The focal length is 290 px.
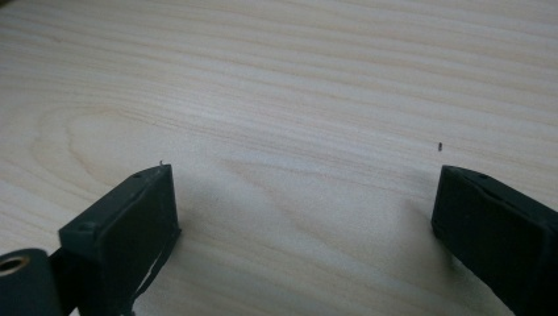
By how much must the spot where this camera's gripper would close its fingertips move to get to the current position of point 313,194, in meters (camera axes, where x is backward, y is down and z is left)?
(0.010, 0.007, -0.004)

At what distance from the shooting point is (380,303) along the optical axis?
8.6cm

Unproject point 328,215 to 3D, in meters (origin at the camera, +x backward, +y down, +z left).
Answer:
(-0.099, 0.020, -0.017)

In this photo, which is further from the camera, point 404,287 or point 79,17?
point 79,17

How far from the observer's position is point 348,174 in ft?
0.349

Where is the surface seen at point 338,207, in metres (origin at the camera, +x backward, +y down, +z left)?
(-0.101, 0.017, -0.021)

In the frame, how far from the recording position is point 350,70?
13.1cm

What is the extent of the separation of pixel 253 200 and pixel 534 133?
11.5 centimetres

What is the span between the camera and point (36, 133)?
0.116 m

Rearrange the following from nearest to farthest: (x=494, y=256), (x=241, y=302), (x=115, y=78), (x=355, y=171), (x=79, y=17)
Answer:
(x=494, y=256)
(x=241, y=302)
(x=355, y=171)
(x=115, y=78)
(x=79, y=17)

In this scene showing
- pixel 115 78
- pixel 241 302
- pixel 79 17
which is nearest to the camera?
pixel 241 302

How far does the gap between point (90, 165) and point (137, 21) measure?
84mm

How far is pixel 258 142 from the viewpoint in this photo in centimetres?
11.3

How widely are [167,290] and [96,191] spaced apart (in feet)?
0.151

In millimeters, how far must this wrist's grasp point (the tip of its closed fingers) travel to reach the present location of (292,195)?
12

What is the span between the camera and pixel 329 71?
0.130 meters

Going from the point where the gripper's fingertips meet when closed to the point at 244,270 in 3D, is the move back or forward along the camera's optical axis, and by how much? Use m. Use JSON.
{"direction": "back", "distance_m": 0.021}

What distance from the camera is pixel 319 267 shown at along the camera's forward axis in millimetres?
91

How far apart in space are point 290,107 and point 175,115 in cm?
4.8

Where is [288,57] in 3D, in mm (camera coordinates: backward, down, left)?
(-135, -47, -5)

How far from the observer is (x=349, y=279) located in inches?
3.52

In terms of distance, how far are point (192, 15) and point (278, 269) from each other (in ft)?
0.437

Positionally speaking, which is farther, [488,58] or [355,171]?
[488,58]

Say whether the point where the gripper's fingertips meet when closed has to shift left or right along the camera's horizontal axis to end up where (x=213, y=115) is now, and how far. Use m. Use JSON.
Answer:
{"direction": "left", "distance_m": 0.036}

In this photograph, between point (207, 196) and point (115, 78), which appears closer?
point (207, 196)

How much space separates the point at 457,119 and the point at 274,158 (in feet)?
0.255

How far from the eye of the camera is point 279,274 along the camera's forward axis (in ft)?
0.297
